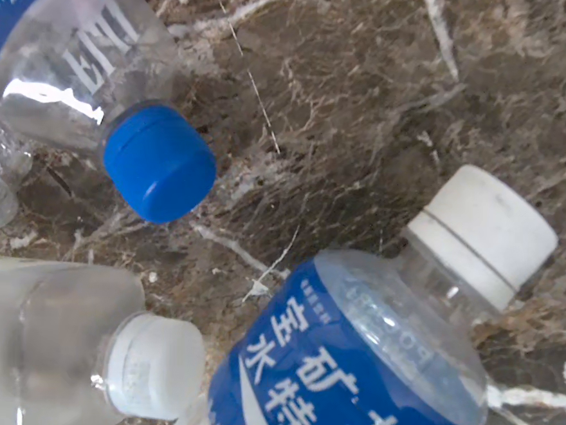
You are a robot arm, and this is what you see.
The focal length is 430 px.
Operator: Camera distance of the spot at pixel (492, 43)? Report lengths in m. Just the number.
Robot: 0.143
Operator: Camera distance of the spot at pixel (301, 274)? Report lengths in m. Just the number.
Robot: 0.103
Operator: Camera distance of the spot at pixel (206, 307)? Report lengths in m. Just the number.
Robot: 0.169
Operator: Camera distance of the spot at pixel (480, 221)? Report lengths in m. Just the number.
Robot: 0.099
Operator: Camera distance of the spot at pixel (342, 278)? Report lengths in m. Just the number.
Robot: 0.098
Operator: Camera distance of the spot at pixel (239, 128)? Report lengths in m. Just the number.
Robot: 0.169
